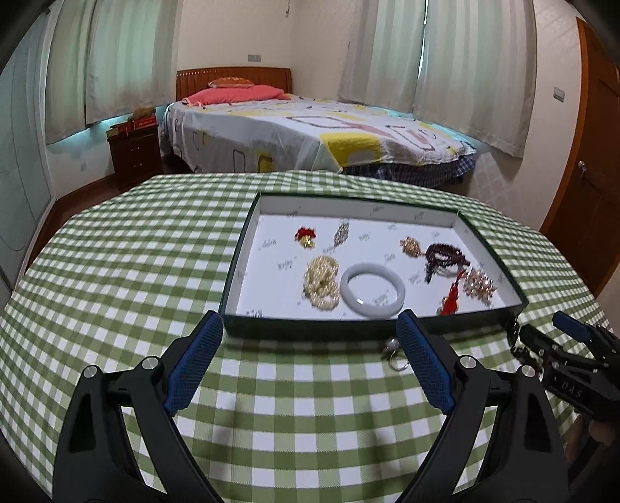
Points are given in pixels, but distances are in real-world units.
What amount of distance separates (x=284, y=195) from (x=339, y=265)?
0.134 m

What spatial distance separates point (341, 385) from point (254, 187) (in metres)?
0.350

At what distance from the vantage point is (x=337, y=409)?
146 millimetres

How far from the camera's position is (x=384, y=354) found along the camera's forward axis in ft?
0.604

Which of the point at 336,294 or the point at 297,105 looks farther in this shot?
the point at 297,105

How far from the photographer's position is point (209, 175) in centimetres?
52.8

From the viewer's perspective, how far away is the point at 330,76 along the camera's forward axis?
196.0 centimetres

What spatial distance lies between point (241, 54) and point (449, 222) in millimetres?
2718

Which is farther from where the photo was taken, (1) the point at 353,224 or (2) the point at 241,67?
(2) the point at 241,67

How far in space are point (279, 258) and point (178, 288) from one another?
0.119 metres

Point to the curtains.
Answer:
(461, 69)

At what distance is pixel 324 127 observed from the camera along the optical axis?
24.52 inches

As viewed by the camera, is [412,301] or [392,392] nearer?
[392,392]

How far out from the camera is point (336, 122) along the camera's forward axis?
75.2cm

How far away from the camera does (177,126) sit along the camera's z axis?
1.392 meters

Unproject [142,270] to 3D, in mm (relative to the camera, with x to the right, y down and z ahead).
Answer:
(-201, 25, 233)

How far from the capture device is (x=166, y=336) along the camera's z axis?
0.579 ft

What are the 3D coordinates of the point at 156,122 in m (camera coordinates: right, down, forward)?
(-1.279, -1.059, 1.472)
